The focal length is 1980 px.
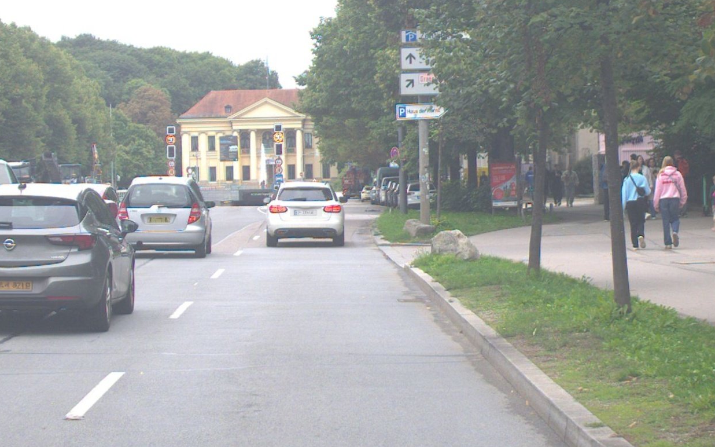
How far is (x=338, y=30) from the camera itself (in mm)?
72883

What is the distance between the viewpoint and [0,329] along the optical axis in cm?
1867

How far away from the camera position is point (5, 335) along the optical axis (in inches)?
713

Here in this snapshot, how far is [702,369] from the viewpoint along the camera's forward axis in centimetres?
1244

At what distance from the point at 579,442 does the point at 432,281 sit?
15.8 meters

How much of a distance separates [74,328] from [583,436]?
850cm

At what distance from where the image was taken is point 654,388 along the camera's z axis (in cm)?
1200

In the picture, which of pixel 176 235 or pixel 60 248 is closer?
pixel 60 248

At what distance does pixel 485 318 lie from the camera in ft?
61.8

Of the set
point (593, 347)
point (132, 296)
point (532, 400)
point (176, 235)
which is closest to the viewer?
point (532, 400)

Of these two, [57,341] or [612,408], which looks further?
[57,341]

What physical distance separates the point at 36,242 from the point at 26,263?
0.68ft

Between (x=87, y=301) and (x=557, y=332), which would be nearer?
(x=557, y=332)

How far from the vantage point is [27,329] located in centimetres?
1863

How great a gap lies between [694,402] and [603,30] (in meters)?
5.59

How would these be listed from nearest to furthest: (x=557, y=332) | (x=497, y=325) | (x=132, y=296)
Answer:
(x=557, y=332), (x=497, y=325), (x=132, y=296)

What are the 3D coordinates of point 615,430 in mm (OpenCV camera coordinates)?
(1375, 1096, 10602)

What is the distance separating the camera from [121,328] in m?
18.9

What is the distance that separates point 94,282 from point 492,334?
12.2 ft

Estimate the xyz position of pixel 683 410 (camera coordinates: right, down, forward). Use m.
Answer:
(1.81, 1.03, 11.03)

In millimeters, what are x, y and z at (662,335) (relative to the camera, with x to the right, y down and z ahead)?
(2315, 843, 15076)

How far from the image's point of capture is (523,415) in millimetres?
12449

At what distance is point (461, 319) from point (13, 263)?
456cm
